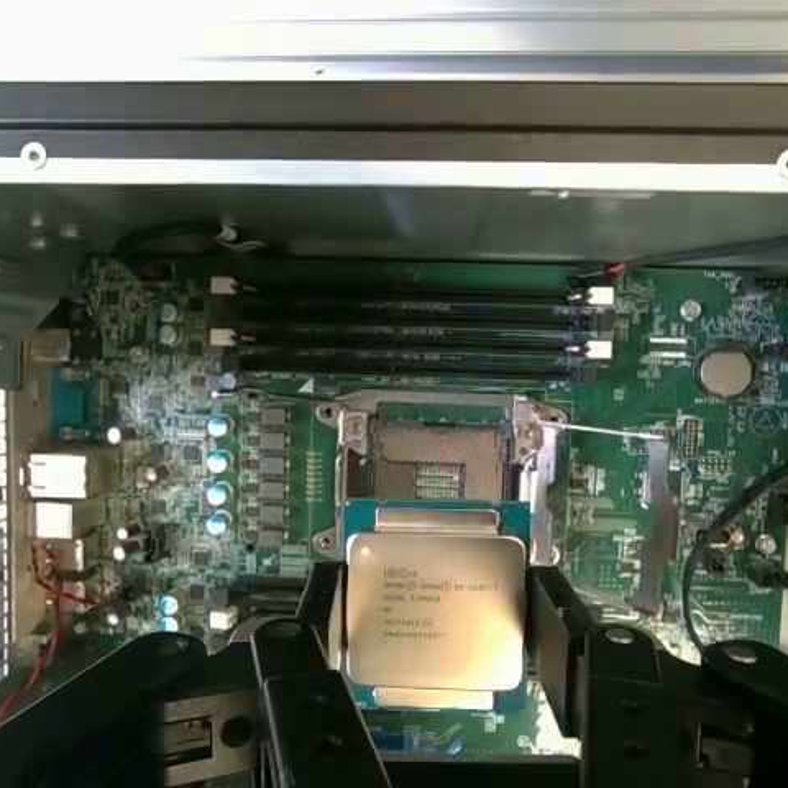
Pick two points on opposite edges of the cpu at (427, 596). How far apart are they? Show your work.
Real span ≈ 4.4 cm
Edges: (425, 708), (430, 507)
Span in pixels = √((430 − 425)² + (708 − 507)²) = 201 px
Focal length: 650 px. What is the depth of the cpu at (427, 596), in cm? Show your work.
Depth = focal length × real span / span in pixels = 650 × 4.4 / 201 = 14.2 cm
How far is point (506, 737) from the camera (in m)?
0.279
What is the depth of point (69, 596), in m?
0.270
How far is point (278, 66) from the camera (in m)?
0.116
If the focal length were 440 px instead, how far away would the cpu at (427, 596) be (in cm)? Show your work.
Depth = focal length × real span / span in pixels = 440 × 4.4 / 201 = 9.6 cm
